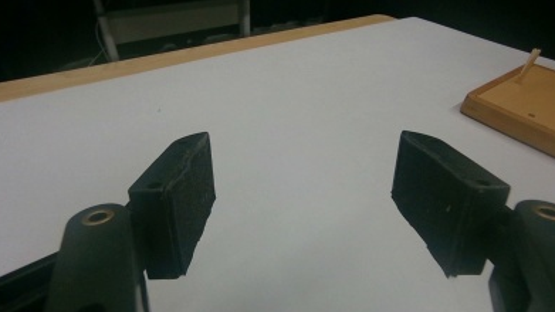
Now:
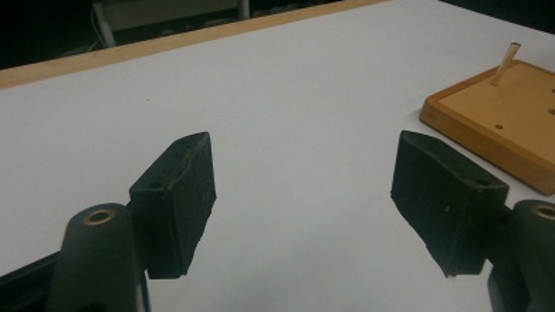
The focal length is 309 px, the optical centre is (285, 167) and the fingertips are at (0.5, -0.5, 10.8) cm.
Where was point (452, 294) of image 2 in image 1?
[449, 293]
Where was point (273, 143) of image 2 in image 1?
[278, 148]
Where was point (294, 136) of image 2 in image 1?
[299, 143]
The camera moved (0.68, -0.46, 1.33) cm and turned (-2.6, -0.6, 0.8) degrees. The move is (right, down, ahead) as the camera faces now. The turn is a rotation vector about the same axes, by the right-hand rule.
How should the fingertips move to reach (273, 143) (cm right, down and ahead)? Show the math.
Match in image 1: (278, 148)
Lens distortion: small
Without the rotation = (278, 148) rotated by (2.6, 0.6, -0.8) degrees = (281, 134)
Shift in y = 134 - 143 = -9 px, too small to triangulate
Depth: about 26.7 cm
Right of the camera = (x - centre x) * depth / focal length = (273 - 285) * 26.7 / 309 = -1.0 cm
Down from the camera = (y - centre y) * depth / focal length = (143 - 167) * 26.7 / 309 = -2.1 cm
Offset = (right, down, depth) - fingertips = (-1.0, -2.1, 26.7) - (0.5, -0.5, 10.8) = (-1.5, -1.6, 15.9) cm
Between the fingers? no
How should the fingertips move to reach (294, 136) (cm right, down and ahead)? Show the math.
Match in image 1: (299, 143)
Lens distortion: small
Without the rotation = (299, 143) rotated by (2.6, 0.6, -0.8) degrees = (302, 129)
Shift in x = 302 - 294 = 8 px, too small to triangulate
Depth: about 27.6 cm
Right of the camera = (x - centre x) * depth / focal length = (294 - 285) * 27.6 / 309 = 0.8 cm
Down from the camera = (y - centre y) * depth / focal length = (136 - 167) * 27.6 / 309 = -2.8 cm
Offset = (right, down, depth) - fingertips = (0.8, -2.8, 27.6) - (0.5, -0.5, 10.8) = (0.3, -2.3, 16.8) cm
Between the fingers? no
